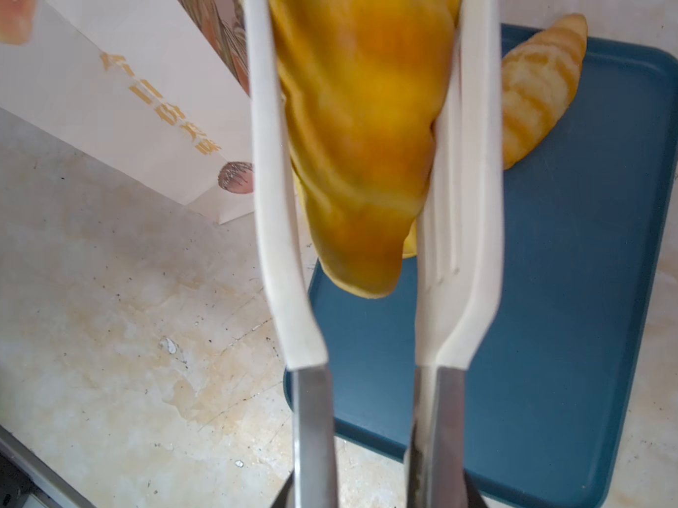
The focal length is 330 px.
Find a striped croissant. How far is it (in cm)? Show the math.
Pixel: (541, 68)
Opposite edges: (521, 158), (550, 26)
Size in the image = sqrt((550 - 521)^2 + (158 - 26)^2) = 135 px
Physical size: about 10.7 cm
Depth = focal length * physical size / size in the image = 330 * 10.7 / 135 = 26.2 cm
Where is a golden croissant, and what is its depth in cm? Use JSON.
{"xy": [363, 54], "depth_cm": 7.5}
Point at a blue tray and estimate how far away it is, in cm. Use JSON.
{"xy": [587, 191], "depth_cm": 28.5}
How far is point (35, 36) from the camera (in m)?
0.147
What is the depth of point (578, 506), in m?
0.253
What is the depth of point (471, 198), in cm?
7.0
